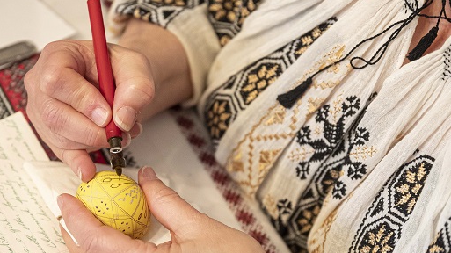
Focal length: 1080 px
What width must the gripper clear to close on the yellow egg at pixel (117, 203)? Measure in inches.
It's about 1.4in across.
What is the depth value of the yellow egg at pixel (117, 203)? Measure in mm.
Its depth is about 710mm.
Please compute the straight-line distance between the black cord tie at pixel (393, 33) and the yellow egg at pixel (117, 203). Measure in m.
Roughly 0.223m.
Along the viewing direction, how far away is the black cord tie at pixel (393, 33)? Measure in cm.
That's 74.2cm.
